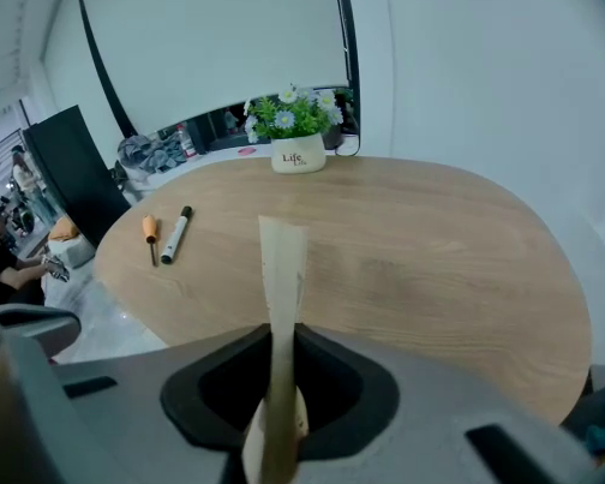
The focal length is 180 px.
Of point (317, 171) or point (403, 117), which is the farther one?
point (403, 117)

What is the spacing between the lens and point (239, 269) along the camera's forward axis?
0.683 ft

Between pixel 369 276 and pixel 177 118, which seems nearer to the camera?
pixel 369 276

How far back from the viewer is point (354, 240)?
0.733 ft

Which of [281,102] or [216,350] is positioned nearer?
[216,350]

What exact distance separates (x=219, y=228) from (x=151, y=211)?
26.2 cm

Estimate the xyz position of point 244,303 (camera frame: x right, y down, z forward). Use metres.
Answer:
(-0.059, 0.064, 0.175)

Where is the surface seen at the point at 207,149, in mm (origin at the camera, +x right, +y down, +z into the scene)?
(-582, -576, 952)

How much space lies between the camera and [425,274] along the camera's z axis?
6.99 inches

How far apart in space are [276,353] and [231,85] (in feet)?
3.116

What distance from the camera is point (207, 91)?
2.115 ft

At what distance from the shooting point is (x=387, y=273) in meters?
0.186

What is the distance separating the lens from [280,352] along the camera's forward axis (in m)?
0.097

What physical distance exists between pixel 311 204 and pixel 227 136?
1.075m

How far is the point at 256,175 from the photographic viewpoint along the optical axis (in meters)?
0.404

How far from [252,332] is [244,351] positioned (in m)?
0.021

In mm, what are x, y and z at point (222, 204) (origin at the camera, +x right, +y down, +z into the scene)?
(-155, -73, 327)

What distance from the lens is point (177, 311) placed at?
6.69 inches

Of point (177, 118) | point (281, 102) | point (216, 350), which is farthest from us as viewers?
point (177, 118)

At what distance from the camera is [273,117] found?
0.962ft

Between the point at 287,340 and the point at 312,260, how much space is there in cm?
11.8

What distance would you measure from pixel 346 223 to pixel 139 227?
1.414 ft

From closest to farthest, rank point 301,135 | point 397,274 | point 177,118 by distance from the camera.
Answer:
point 397,274 < point 301,135 < point 177,118
